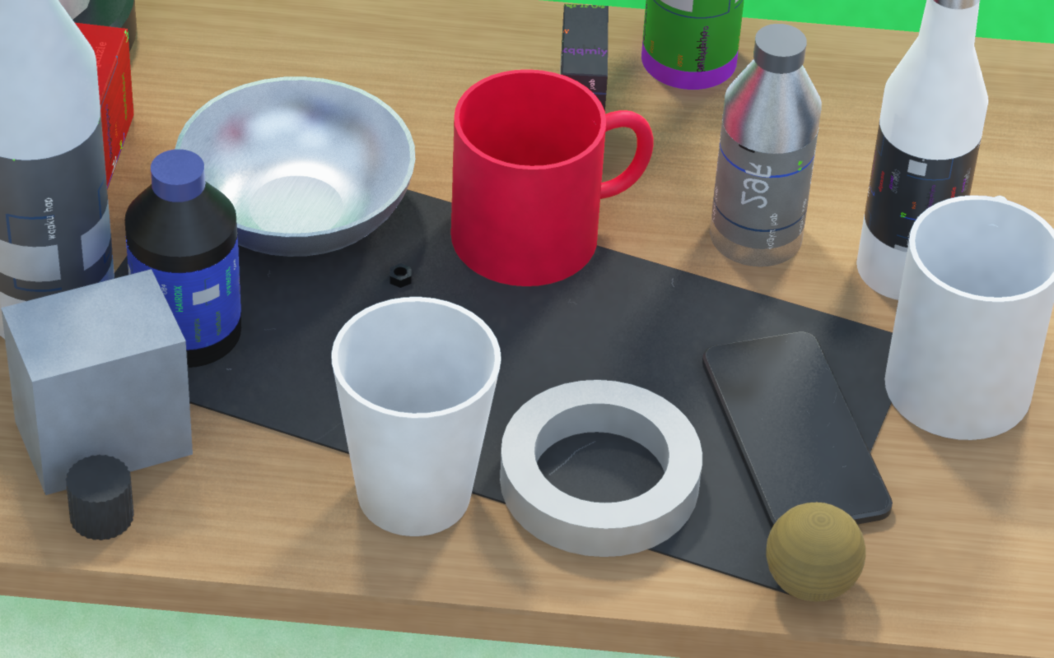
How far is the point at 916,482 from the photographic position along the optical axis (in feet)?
5.516

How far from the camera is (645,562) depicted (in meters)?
1.631

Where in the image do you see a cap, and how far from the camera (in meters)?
(100,497), 1.608 meters

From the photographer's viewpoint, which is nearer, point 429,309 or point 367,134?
point 429,309

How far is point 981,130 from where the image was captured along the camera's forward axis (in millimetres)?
1710

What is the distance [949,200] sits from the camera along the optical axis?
1682 millimetres

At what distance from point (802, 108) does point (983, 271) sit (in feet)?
0.467

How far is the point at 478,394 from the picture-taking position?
1562 millimetres

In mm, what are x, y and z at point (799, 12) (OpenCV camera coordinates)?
(203, -236, 2197)

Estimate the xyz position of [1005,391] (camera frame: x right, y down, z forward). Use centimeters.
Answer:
(27.2, 3.5, 168.0)

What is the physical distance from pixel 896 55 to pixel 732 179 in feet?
0.790

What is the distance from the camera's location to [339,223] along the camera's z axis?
5.928 feet

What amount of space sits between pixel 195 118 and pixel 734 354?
0.363 m

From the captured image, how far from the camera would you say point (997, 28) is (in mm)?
2191

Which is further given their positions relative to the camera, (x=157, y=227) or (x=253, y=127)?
(x=253, y=127)

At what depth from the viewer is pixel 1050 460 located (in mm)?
1697

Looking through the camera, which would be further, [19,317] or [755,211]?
[755,211]

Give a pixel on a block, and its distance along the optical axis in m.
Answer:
[99,377], 1.600 m

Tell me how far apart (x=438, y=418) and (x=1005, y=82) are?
56.6cm
